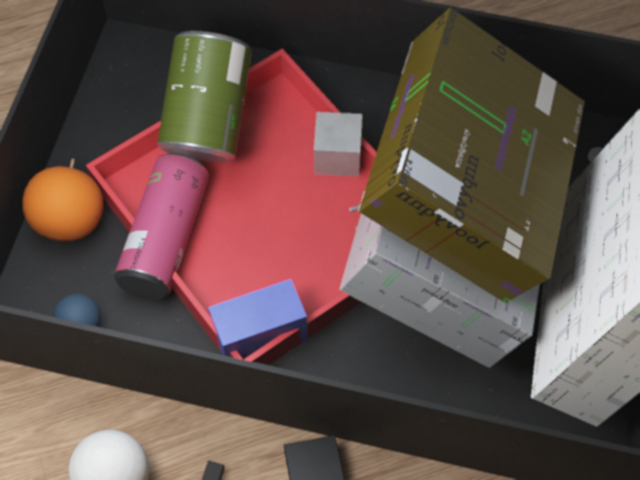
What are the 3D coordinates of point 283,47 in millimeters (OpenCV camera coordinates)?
(-38, -199, 1269)

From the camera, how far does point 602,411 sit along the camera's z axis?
0.995 metres

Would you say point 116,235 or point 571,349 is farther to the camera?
point 116,235

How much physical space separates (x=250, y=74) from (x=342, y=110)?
100 mm

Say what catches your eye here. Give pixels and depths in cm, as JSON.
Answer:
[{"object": "block", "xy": [337, 144], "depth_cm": 116.7}]

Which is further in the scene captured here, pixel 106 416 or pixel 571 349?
pixel 106 416

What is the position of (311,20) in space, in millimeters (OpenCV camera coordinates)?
(-8, -218, 1219)

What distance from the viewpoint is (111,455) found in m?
1.003

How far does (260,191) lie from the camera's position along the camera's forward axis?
1.193 m

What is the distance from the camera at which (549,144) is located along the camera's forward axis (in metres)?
1.041

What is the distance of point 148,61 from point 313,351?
0.370 metres

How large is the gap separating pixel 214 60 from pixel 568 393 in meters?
0.434

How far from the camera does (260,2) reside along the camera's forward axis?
121.4 centimetres

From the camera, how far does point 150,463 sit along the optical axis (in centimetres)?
106.8

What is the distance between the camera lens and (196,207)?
3.771ft

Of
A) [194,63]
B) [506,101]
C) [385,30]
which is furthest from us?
[385,30]

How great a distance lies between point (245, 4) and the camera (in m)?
1.222

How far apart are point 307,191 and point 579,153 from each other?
0.897ft
